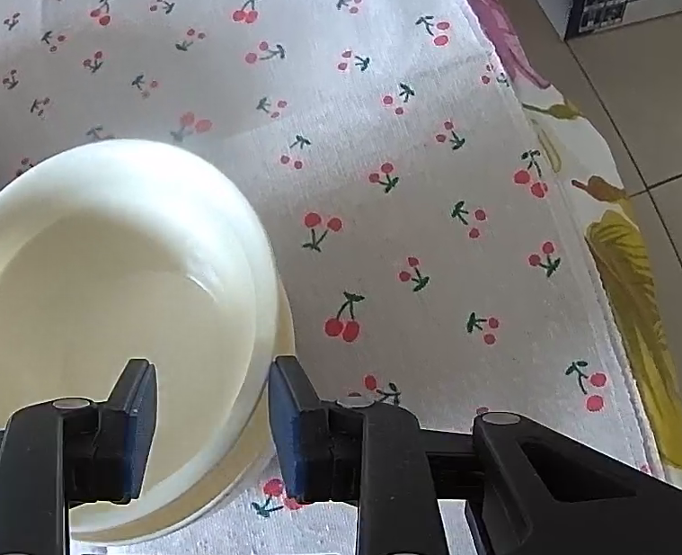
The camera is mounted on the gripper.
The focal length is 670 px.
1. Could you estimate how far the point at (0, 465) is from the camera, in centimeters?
7.4 cm
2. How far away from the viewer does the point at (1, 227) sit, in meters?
0.178 m
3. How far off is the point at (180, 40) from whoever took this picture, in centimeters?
29.0 cm
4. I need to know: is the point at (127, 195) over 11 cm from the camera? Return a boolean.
True
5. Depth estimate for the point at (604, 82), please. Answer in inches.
24.1 in
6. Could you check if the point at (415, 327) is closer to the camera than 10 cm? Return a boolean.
False
